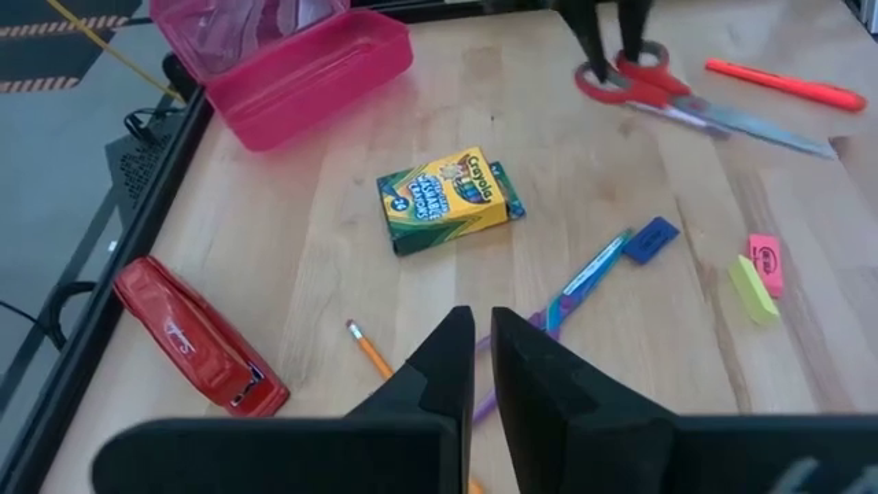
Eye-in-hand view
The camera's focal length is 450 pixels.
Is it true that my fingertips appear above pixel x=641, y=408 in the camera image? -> yep
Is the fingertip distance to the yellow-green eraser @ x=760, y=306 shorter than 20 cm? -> nope
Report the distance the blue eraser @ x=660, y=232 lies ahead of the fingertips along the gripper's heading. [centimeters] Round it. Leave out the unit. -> 23
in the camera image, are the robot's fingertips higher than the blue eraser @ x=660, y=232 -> nope
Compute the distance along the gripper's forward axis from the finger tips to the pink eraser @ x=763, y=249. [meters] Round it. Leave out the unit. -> 0.21
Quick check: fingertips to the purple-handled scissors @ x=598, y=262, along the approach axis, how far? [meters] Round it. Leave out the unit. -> 0.22
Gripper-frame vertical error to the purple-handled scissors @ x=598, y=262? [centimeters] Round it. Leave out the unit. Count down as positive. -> 7
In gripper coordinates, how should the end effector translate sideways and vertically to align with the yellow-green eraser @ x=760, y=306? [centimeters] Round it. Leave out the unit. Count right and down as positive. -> (20, 8)
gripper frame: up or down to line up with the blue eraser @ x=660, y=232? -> down
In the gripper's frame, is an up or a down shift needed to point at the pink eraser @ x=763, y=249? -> down
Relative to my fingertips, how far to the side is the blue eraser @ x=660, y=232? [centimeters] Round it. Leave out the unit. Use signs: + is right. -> 16
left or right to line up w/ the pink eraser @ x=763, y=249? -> right
